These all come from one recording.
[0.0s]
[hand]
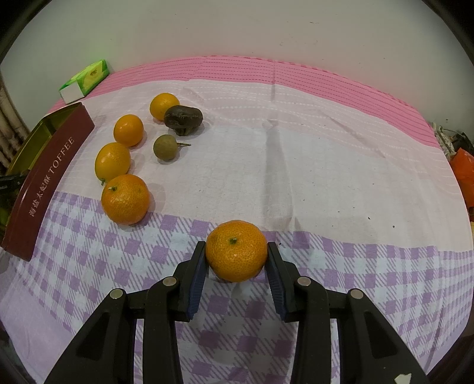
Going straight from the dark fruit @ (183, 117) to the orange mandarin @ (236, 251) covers 0.137 metres.
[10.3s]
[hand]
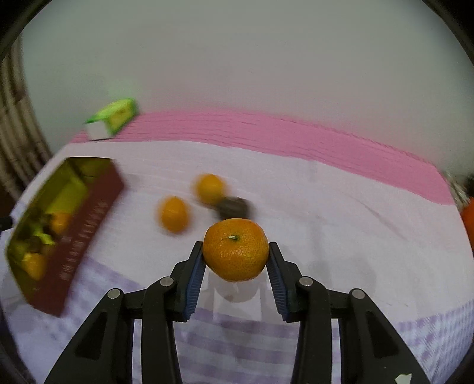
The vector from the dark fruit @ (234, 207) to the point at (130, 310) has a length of 0.141 metres.
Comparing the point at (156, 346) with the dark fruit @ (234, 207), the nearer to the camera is the point at (156, 346).
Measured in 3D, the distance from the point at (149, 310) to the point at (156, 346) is 0.018 metres.
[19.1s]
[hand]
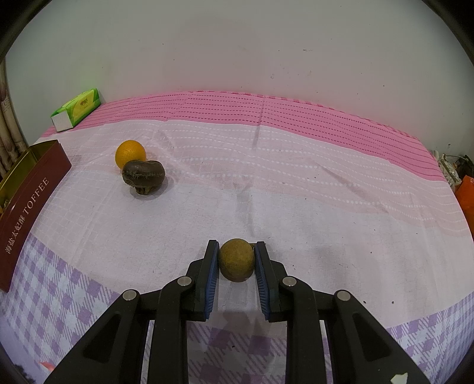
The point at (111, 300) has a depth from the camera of 0.093 metres.
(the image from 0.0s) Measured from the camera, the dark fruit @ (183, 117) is 0.161 metres away.
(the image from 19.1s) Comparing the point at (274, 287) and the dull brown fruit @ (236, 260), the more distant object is the dull brown fruit @ (236, 260).
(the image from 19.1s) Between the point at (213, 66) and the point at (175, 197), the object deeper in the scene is the point at (213, 66).
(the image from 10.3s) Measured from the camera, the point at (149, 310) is 0.057 metres away.
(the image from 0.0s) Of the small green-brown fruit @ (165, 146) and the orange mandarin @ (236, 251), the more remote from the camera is the small green-brown fruit.
